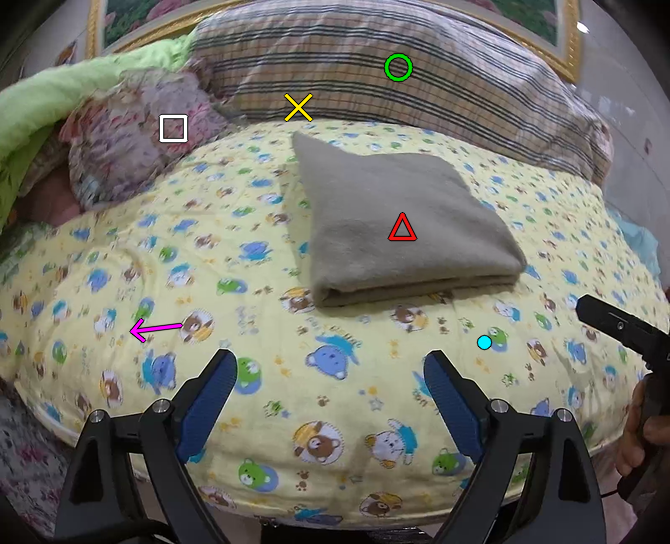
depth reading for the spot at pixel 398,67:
44.0 cm
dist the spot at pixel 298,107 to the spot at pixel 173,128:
30.6 cm
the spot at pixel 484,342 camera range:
19.1 cm
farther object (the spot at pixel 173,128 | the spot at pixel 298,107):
The spot at pixel 298,107
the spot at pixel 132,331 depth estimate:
17.3 cm
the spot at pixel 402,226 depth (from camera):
21.1 cm
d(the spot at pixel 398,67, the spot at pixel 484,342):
61.2 cm
